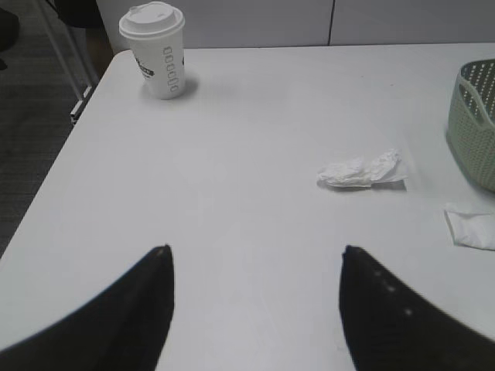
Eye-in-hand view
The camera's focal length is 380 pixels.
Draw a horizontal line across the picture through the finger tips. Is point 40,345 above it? no
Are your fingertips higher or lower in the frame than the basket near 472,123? lower
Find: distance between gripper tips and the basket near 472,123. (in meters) 0.398 m
